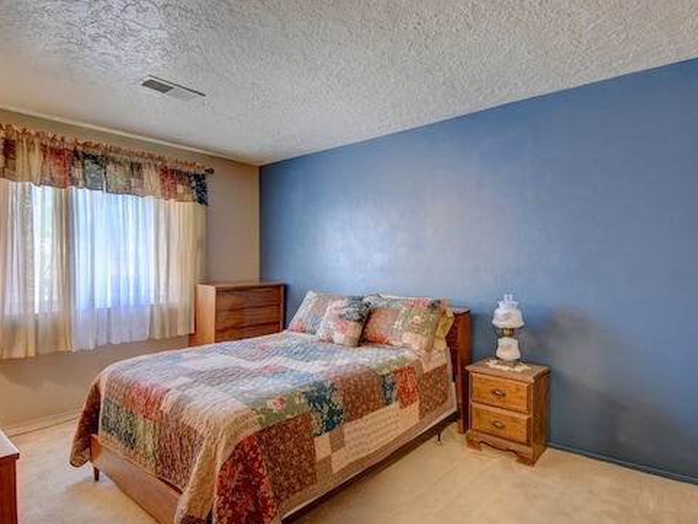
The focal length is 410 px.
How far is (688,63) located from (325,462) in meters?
3.06

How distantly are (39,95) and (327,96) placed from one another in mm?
2033

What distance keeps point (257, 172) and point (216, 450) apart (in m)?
3.92

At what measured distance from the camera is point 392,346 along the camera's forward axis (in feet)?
9.94

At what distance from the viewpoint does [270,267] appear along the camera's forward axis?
4.94 m

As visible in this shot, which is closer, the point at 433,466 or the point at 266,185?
the point at 433,466

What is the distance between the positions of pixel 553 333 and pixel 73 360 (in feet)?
12.7

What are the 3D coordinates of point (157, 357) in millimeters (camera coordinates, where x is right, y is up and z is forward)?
(-1225, -611, 2597)

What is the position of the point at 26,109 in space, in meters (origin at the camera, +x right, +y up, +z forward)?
(-2.51, 1.19, 3.14)

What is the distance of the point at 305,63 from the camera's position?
95.3 inches

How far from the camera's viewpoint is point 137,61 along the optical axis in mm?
2363

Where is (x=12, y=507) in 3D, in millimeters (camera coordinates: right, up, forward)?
(-997, -725, 1200)

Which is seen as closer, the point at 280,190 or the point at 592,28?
the point at 592,28

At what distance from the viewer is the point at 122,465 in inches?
85.8

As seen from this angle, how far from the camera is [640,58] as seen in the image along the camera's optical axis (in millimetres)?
2441

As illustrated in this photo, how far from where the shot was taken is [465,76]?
2.63 meters

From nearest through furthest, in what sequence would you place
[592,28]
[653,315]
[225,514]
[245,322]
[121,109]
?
[225,514], [592,28], [653,315], [121,109], [245,322]

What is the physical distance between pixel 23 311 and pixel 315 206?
271 centimetres

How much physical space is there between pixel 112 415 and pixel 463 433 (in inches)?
92.7

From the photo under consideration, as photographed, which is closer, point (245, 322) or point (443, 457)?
point (443, 457)

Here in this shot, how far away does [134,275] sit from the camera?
3.81 meters

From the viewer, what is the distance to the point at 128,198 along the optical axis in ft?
12.3

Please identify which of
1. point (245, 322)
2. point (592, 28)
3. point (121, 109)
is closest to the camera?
point (592, 28)
